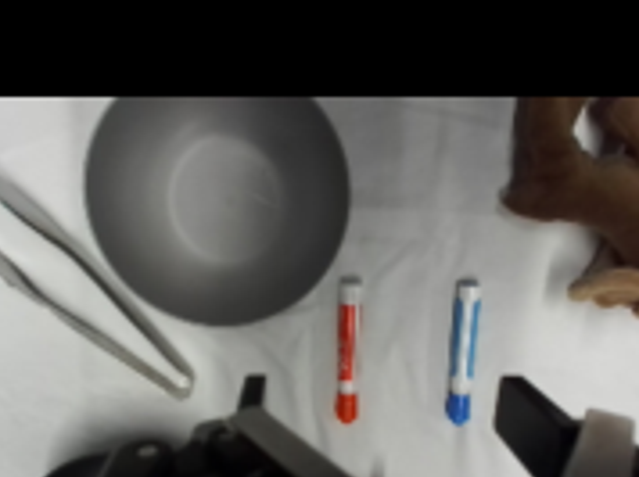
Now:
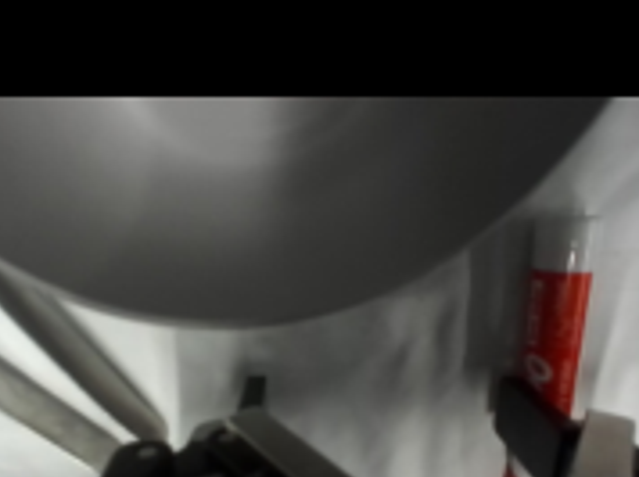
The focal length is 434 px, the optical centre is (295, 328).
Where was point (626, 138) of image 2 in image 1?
[373, 253]
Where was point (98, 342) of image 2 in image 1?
[164, 336]
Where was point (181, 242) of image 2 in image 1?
[206, 297]
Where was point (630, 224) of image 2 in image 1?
[379, 284]
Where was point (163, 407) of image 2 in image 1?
[192, 364]
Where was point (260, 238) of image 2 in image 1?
[234, 295]
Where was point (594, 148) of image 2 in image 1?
[362, 257]
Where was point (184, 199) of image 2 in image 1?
[205, 279]
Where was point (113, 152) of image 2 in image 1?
[177, 261]
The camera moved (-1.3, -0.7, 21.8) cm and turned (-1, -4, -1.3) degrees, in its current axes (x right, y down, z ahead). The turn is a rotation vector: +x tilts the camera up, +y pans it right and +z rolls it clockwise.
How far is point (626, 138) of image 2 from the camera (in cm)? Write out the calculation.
Match in image 1: (373, 253)
Lens distortion: small
Without the rotation = (373, 253) rotated by (1, 4, 1.3) degrees = (407, 246)
Parallax in x = 407 - 626 = -219 px
Pixels from centre = 407 - 295 = 112 px
Depth = (focal length * move right - pixels from centre * move ahead) / parallax = (434 * (-1.3) - 112 * 21.8) / (-219) = (-564.2 - 2441.6) / (-219) = -3005.8 / (-219) = 13.7 cm
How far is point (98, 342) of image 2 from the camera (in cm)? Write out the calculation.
Match in image 1: (164, 336)
Lens distortion: small
Without the rotation = (164, 336) rotated by (1, 4, 1.3) degrees = (196, 326)
Parallax in x = 196 - 98 = 98 px
Pixels from centre = 196 - 295 = -99 px
Depth = (focal length * move right - pixels from centre * move ahead) / parallax = (434 * (-1.3) - (-99) * 21.8) / 98 = (-564.2 - (-2158.2)) / 98 = 1594 / 98 = 16.3 cm
